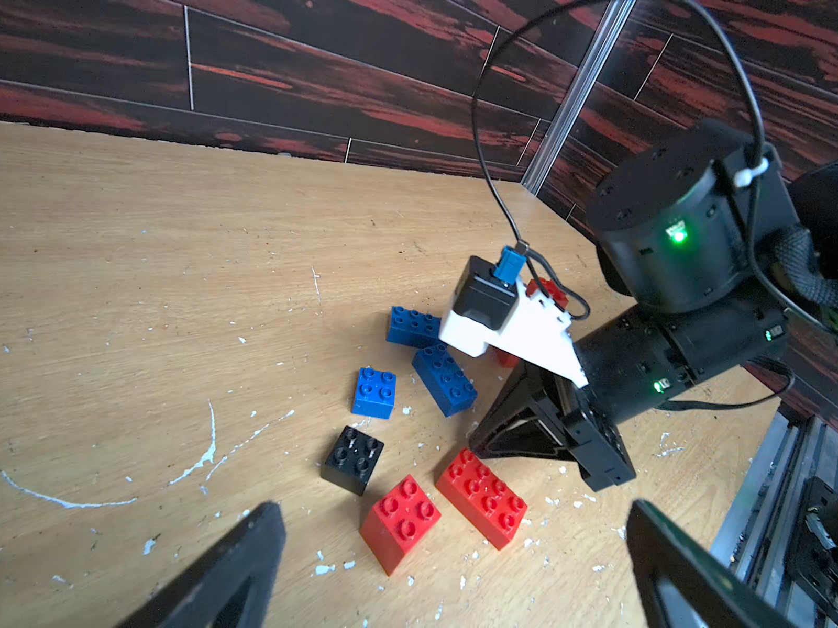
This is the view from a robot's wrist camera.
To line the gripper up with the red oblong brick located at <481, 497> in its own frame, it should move 0.025m right and 0.137m down.
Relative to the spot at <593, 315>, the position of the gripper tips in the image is lower.
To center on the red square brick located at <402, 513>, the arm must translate left.
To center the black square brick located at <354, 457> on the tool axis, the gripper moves 0.064m left and 0.104m down.
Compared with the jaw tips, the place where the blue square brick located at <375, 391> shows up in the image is higher.
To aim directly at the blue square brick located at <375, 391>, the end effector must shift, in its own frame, down.
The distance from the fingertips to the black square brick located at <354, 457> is 0.168m.
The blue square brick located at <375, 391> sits 0.203m from the gripper's fingertips.
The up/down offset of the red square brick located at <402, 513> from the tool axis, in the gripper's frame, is 0.107m down.
